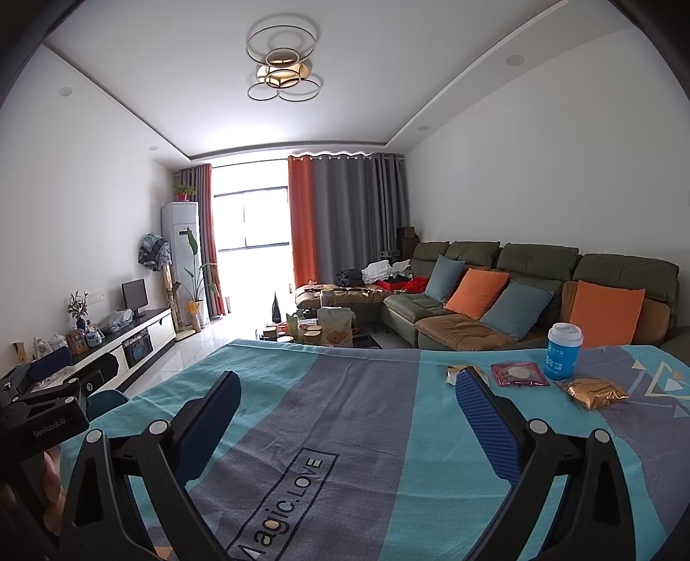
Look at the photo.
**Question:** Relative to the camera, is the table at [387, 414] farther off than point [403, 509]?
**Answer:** Yes

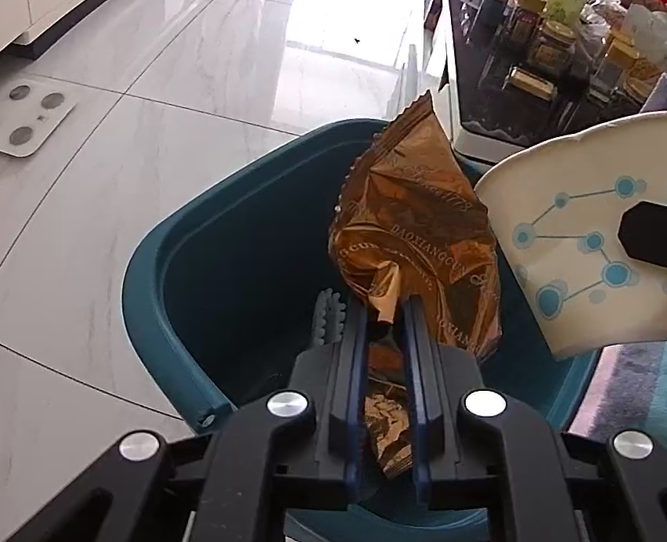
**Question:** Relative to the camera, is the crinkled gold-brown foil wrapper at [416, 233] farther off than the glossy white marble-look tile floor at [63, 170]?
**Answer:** No

